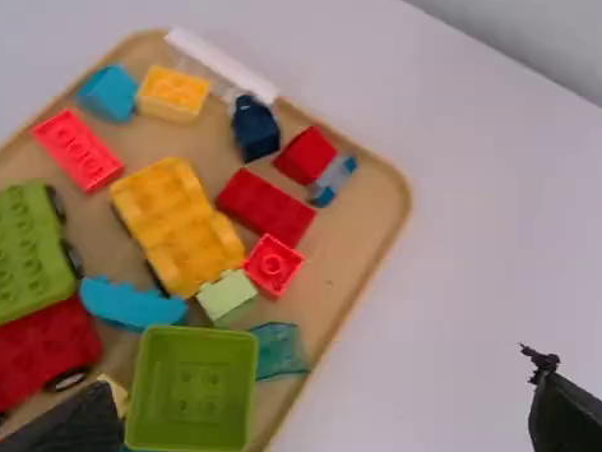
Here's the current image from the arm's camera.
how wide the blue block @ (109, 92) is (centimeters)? In reality, the blue block @ (109, 92) is 4.0 cm wide.
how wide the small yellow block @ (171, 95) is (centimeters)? In reality, the small yellow block @ (171, 95) is 5.0 cm wide.
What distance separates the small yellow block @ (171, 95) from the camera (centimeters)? The small yellow block @ (171, 95) lies at roughly 37.2 cm from the camera.
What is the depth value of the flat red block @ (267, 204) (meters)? From the lens, the flat red block @ (267, 204) is about 0.348 m away.
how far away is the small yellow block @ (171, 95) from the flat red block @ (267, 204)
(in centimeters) The real-world distance between the flat red block @ (267, 204) and the small yellow block @ (171, 95) is approximately 11.4 cm.
